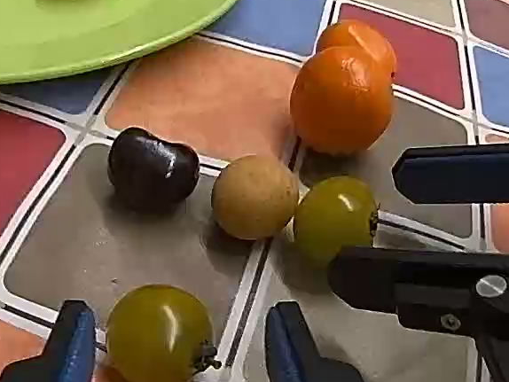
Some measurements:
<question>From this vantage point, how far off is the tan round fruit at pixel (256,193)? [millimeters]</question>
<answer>157 millimeters</answer>
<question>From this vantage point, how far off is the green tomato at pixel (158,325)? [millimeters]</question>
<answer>128 millimeters</answer>
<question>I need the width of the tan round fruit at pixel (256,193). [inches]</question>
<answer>1.0 inches</answer>
